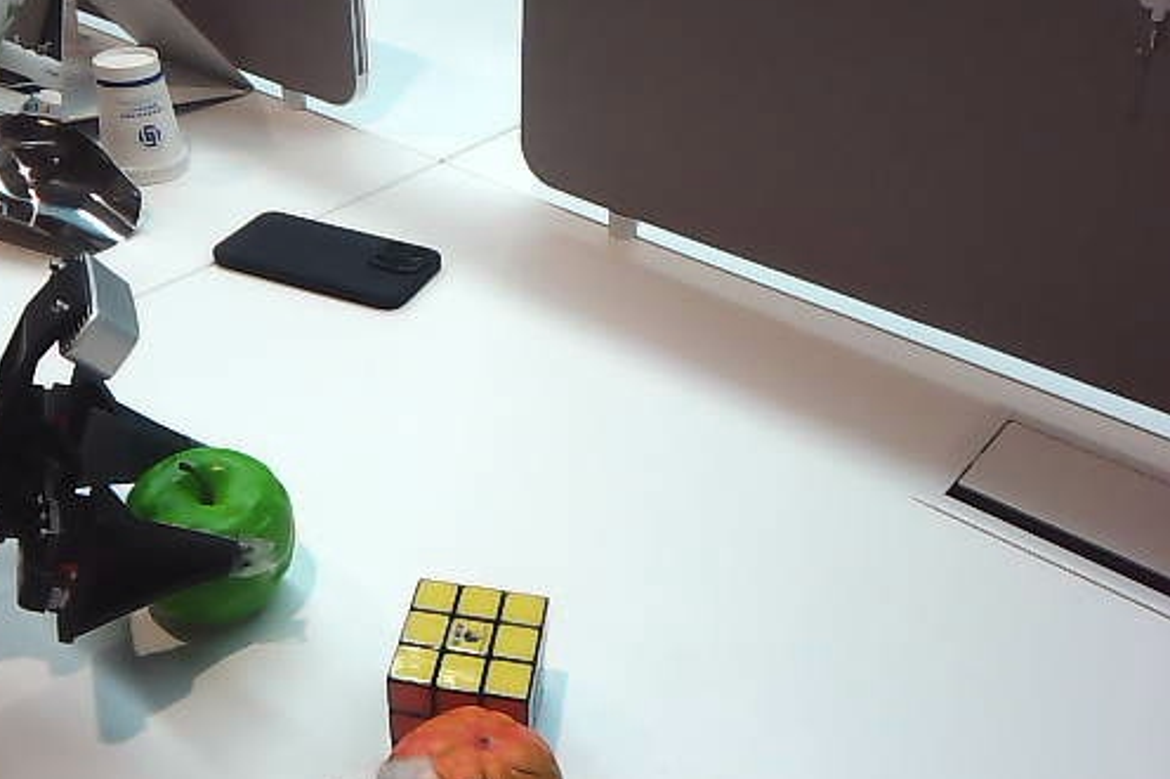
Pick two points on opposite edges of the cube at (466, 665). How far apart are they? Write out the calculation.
Physical size ≈ 6.0 cm
Opposite edges: (391, 658), (539, 672)
Size in pixels = sqrt((539 - 391)^2 + (672 - 658)^2) = 149 px
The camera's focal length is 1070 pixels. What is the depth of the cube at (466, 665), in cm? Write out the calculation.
Depth = focal length * physical size / size in pixels = 1070 * 6.0 / 149 = 43.1 cm
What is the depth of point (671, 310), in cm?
75.7
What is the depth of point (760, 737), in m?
0.468
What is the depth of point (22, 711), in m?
0.482
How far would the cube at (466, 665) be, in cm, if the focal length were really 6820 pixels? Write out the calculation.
Depth = focal length * physical size / size in pixels = 6820 * 6.0 / 149 = 274.6 cm
